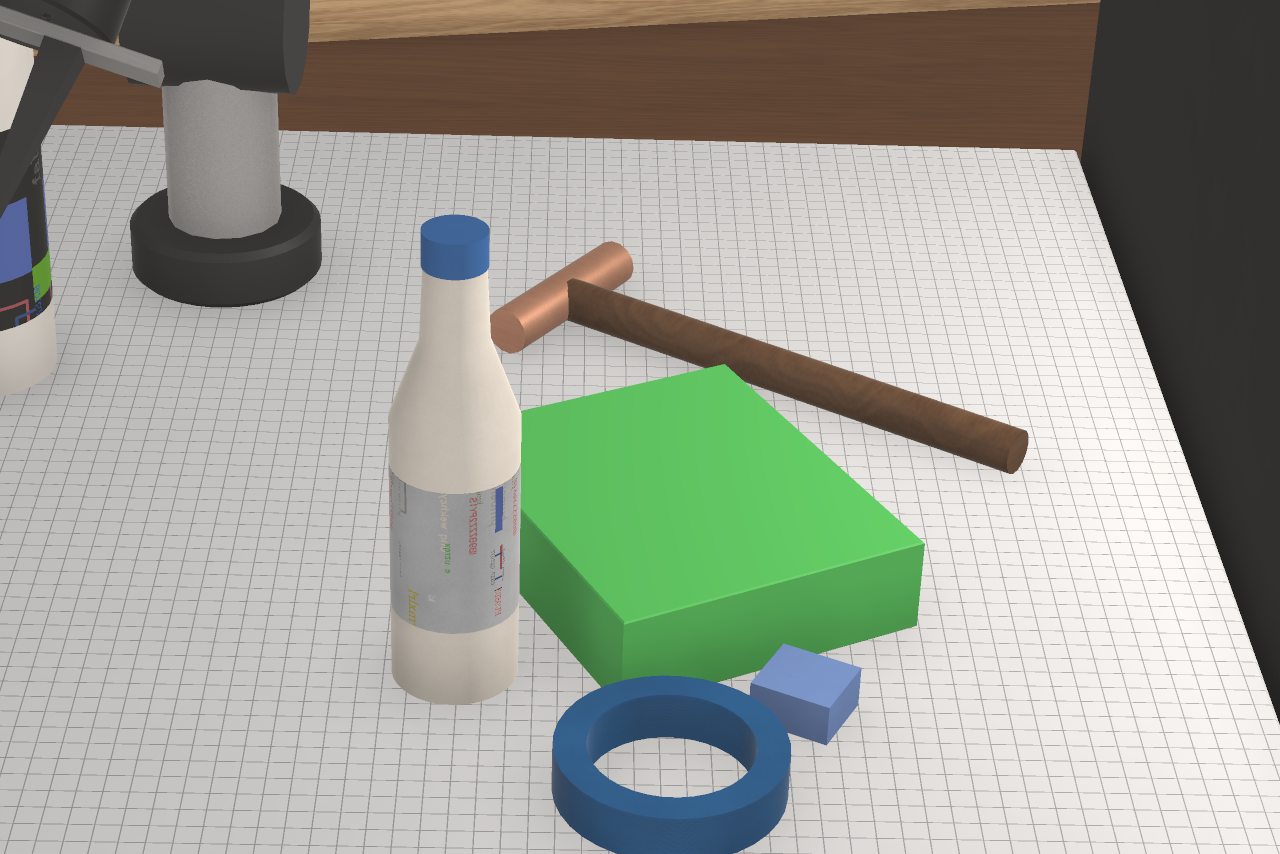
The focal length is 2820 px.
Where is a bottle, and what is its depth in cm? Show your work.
Position in the image: (454, 485)
Edges: (389, 460), (520, 460)
Apparent size = 520 - 389 = 131 px
Physical size ≈ 5.9 cm
Depth = focal length · physical size / apparent size = 2820 · 5.9 / 131 = 127.0 cm
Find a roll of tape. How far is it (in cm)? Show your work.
Position in the image: (670, 716)
Edges: (552, 765), (790, 765)
Apparent size = 790 - 552 = 238 px
Physical size ≈ 10.5 cm
Depth = focal length · physical size / apparent size = 2820 · 10.5 / 238 = 124.4 cm
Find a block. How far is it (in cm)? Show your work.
Position in the image: (808, 692)
Edges: (755, 677), (853, 709)
Apparent size = √((853 - 755)² + (709 - 677)²) = 103 px
Physical size ≈ 4.8 cm
Depth = focal length · physical size / apparent size = 2820 · 4.8 / 103 = 131.4 cm
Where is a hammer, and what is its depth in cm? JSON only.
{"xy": [747, 357], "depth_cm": 156.9}
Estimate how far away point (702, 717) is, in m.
1.285
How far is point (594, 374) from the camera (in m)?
1.589
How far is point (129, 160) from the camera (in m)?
1.813
